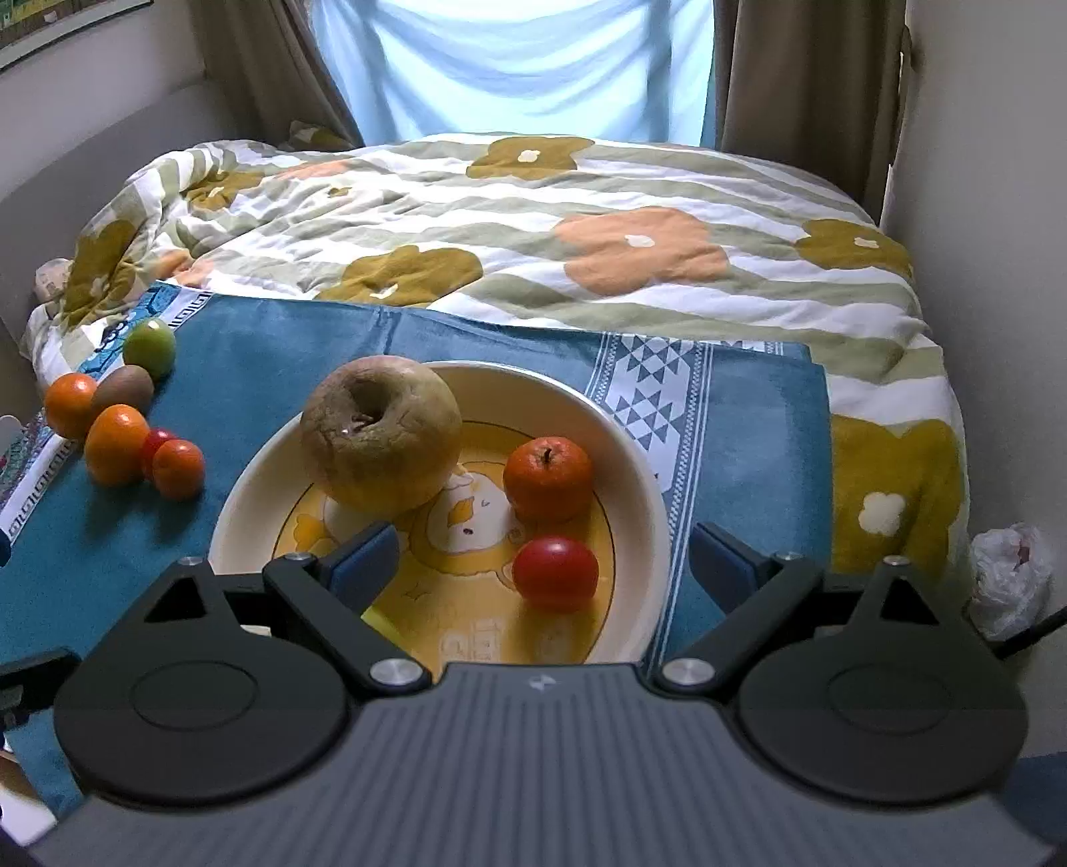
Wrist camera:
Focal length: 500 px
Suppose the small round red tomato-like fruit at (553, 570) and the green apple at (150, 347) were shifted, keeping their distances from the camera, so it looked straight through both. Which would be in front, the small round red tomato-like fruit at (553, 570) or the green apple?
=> the small round red tomato-like fruit
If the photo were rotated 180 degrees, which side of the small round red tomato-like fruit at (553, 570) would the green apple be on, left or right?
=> right
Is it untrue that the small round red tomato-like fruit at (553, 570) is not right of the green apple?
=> yes
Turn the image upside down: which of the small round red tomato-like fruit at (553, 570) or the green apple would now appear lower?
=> the green apple
